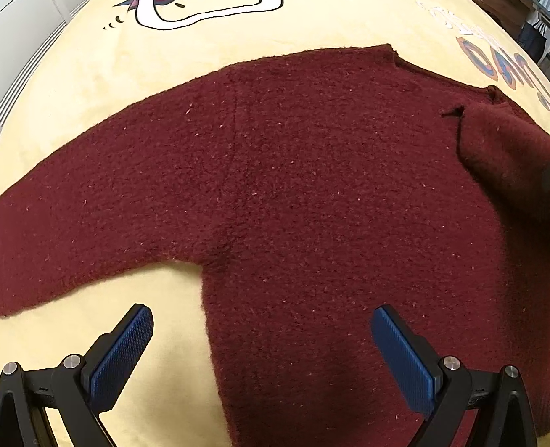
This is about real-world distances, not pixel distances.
Let me check the distance from pixel (160, 35) to pixel (315, 90). Use a full sentence. Answer: Measured point to point, pixel (160, 35) and pixel (315, 90) are 259 millimetres apart.
Estimate the real-world distance between the dark red sweater at (301, 199) and pixel (157, 194). Use a full sentence. Answer: In the real scene, the dark red sweater at (301, 199) and pixel (157, 194) are separated by 114 millimetres, point to point.
Which object has the greater depth, pixel (223, 71) or pixel (76, 350)? Use a full sentence. Answer: Looking at pixel (223, 71) and pixel (76, 350), the one further back is pixel (223, 71).
